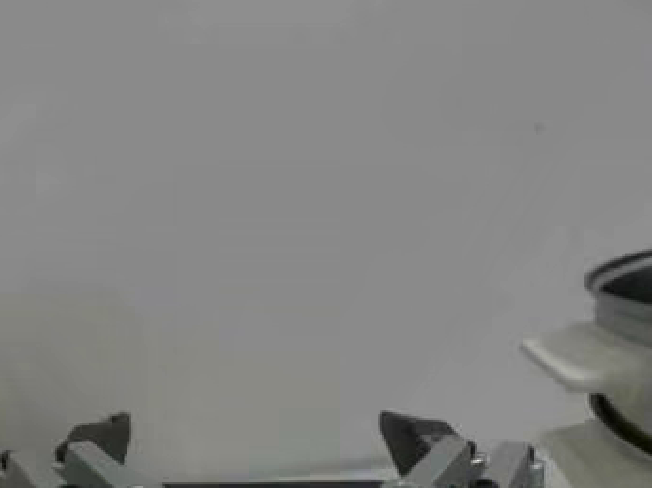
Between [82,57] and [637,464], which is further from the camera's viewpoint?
[82,57]

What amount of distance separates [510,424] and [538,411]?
0.03m

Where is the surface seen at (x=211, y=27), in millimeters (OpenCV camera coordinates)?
(-119, -221, 641)

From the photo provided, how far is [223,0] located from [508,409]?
0.51 metres

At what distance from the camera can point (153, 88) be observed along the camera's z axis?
2.113ft

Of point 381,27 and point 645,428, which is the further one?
point 381,27

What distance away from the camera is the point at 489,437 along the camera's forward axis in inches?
26.69

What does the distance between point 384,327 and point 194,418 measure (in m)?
0.23

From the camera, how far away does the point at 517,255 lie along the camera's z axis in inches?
26.04

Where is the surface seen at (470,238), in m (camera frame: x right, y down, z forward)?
(0.141, -0.005, 0.660)

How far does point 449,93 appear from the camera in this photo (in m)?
0.65

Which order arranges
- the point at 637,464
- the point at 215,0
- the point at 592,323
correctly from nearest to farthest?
the point at 637,464
the point at 592,323
the point at 215,0

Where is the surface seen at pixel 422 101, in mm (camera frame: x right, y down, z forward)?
(92, -140, 649)

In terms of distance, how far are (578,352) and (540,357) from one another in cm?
1.9

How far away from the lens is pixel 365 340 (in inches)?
26.28

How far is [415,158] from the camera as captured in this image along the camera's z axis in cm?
65.2

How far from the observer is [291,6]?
2.102ft

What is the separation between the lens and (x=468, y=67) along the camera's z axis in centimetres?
64.6

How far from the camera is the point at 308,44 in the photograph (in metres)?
0.64

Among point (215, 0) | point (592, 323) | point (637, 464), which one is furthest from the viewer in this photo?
point (215, 0)

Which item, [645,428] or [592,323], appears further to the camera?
[592,323]

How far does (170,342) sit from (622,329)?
46.4 centimetres

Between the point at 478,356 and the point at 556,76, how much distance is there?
0.28m
